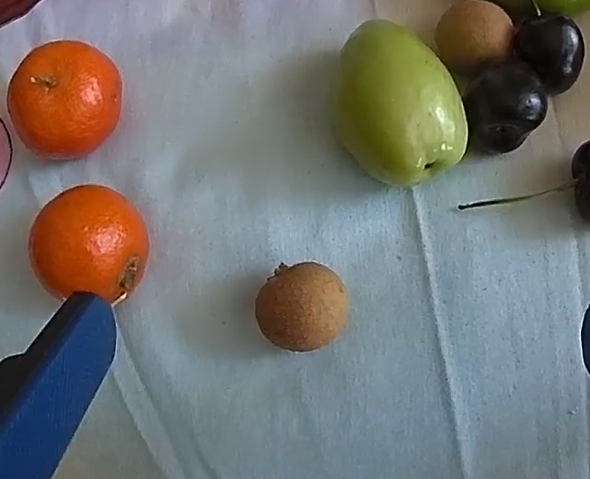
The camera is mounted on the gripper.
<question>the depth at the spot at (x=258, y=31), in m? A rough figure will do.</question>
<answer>Looks like 0.18m.</answer>
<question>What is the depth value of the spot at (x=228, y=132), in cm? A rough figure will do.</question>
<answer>It's roughly 18cm from the lens.</answer>
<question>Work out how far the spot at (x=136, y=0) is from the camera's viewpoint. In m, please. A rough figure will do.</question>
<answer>Around 0.19m.</answer>
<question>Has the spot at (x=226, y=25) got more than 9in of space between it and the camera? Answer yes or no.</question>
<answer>no</answer>
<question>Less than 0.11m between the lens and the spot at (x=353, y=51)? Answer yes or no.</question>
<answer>no</answer>
